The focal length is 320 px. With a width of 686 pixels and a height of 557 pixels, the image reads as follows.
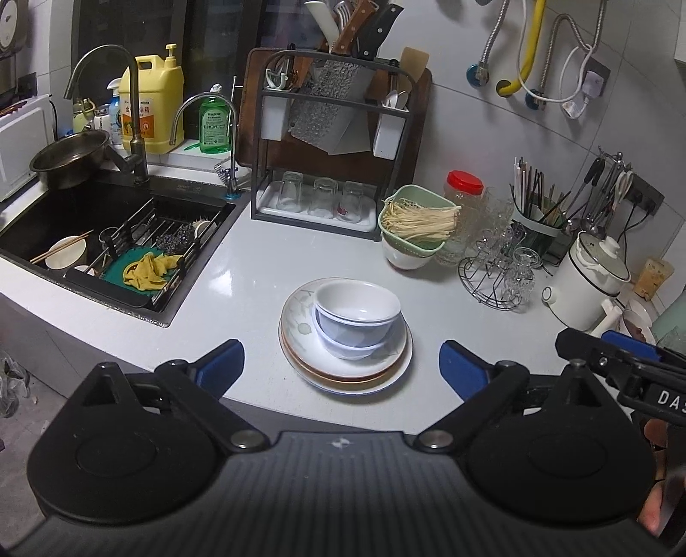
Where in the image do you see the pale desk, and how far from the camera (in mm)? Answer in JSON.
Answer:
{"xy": [240, 257], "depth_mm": 603}

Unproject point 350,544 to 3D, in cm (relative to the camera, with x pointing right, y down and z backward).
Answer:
(0.1, 4.1, -3.5)

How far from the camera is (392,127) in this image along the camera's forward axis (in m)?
0.562

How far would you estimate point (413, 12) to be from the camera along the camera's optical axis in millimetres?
519

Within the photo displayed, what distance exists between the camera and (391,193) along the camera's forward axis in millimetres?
641

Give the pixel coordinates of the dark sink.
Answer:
(52, 223)

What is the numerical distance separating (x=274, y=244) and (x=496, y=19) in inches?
28.23

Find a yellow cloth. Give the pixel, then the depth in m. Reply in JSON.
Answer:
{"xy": [148, 268], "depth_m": 0.589}

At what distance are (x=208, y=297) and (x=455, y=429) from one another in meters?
0.516

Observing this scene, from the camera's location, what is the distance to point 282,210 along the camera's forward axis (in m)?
0.705

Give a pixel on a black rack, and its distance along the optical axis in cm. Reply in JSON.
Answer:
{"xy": [332, 101], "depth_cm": 52.9}

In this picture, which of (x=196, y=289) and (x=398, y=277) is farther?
(x=398, y=277)

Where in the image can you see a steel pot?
(69, 157)

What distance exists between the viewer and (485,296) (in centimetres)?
64.9

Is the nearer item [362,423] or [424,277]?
[362,423]

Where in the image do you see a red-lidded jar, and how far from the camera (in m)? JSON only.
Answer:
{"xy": [465, 189], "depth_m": 0.688}

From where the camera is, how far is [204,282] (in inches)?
21.14

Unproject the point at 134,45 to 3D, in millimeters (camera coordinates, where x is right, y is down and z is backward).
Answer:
(-671, -727, -675)

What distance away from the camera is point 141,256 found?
2.142 ft

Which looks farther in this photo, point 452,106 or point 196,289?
point 452,106

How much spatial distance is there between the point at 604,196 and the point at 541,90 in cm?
32.1

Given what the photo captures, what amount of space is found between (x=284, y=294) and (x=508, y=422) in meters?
0.514

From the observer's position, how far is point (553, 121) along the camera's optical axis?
62.0 cm
